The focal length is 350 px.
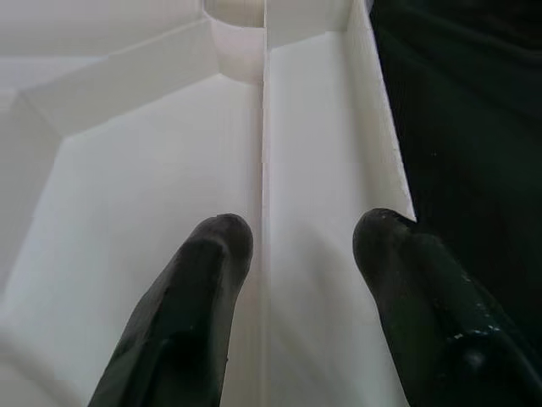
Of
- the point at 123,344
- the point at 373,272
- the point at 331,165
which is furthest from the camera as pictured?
the point at 331,165

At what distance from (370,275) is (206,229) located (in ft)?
0.141

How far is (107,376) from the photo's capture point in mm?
57

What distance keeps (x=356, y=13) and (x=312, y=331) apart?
178 millimetres

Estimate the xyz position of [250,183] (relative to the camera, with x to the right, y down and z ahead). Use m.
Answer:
(-0.012, -0.010, 0.172)

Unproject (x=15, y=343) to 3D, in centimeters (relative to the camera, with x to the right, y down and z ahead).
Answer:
(-10.8, 5.9, 14.2)

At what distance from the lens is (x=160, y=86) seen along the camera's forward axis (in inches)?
8.12

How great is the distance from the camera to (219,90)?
207 mm

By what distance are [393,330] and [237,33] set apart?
0.176 meters

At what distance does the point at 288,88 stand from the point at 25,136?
148 millimetres

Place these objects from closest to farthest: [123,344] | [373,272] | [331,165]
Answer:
1. [123,344]
2. [373,272]
3. [331,165]

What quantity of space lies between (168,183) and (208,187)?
0.073ft

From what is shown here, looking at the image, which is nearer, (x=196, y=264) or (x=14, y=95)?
(x=196, y=264)

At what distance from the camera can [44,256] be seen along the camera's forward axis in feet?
0.539

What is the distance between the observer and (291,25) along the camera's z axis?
8.12 inches

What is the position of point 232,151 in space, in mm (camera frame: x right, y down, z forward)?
(-22, -28, 185)

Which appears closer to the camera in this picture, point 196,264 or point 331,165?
point 196,264

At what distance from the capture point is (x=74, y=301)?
0.152 meters

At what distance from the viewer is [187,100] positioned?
0.207 meters

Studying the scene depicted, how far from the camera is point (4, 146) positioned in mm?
175

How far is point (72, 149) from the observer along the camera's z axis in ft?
0.651
